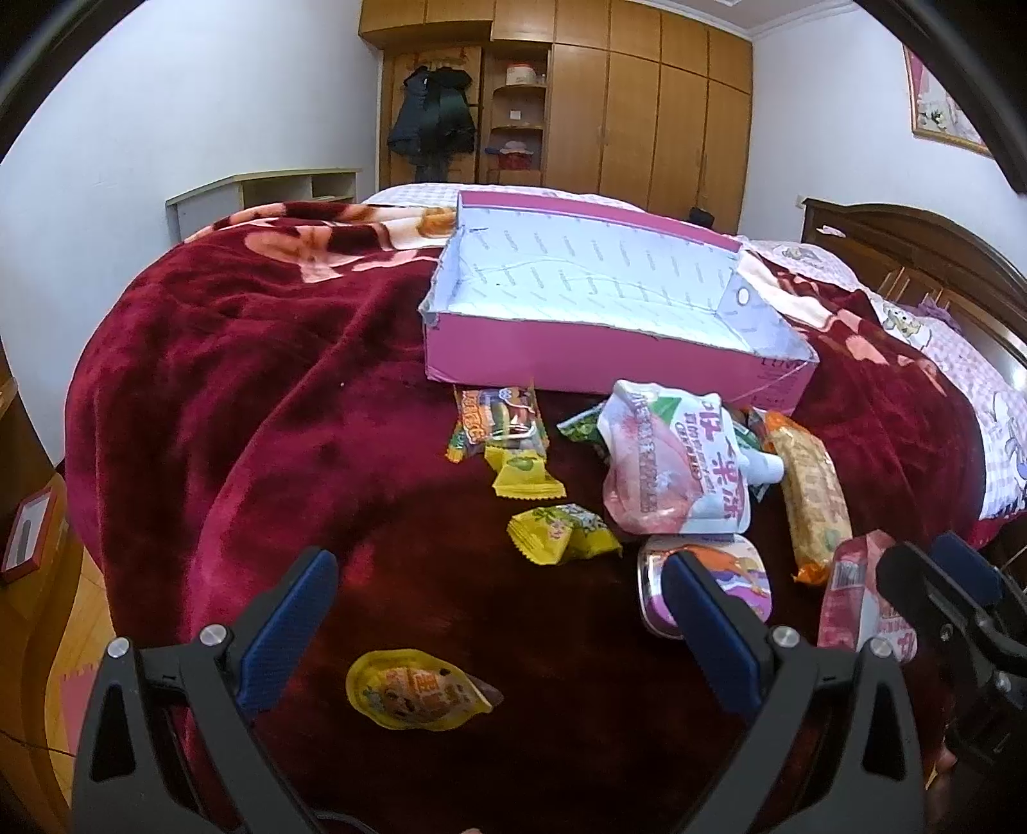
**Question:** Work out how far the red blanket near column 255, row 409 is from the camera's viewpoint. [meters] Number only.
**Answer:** 0.208

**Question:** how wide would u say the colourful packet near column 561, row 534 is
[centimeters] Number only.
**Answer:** 2.3

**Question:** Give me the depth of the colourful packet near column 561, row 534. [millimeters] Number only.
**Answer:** 146

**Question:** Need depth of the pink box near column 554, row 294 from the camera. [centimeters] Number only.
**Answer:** 34.4

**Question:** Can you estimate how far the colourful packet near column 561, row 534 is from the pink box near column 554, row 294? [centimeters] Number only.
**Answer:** 26.3

